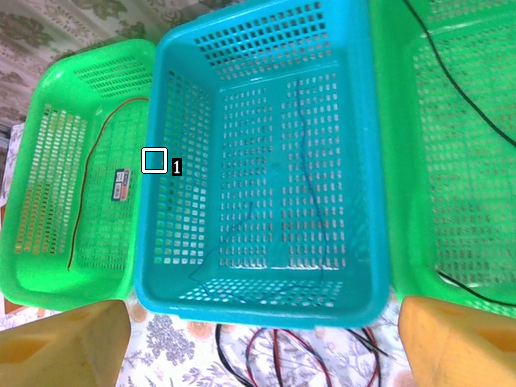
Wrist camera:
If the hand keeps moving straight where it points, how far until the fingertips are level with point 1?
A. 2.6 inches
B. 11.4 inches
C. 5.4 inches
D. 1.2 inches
B. 11.4 inches
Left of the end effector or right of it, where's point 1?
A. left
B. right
A. left
